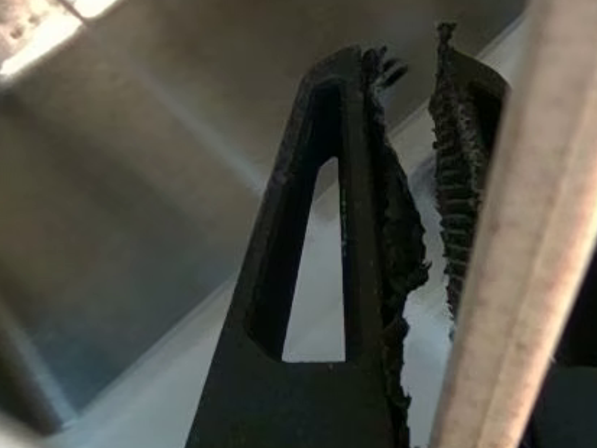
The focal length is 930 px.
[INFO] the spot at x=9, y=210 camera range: 54.0 cm
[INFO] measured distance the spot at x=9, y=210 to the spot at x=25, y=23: 11.3 cm
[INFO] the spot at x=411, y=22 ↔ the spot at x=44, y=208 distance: 24.2 cm
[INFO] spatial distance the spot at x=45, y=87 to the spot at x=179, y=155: 10.2 cm
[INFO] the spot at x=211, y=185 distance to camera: 52.9 cm
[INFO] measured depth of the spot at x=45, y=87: 56.8 cm
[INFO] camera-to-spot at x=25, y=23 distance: 55.1 cm
